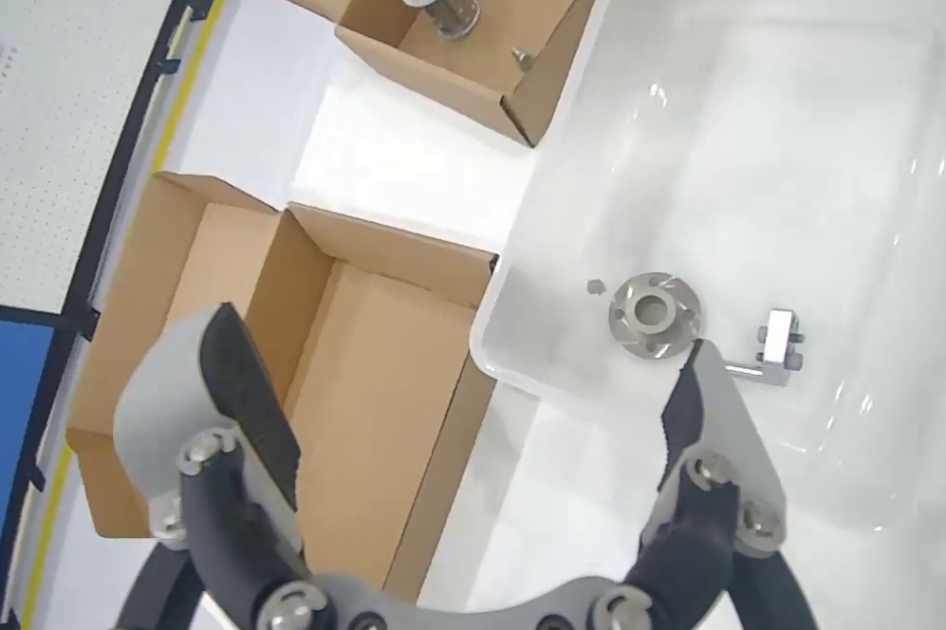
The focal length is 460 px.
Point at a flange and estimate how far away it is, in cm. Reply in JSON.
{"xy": [655, 310], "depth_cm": 28.3}
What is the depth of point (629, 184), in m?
0.311
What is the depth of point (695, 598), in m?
0.066
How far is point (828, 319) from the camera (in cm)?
24.5
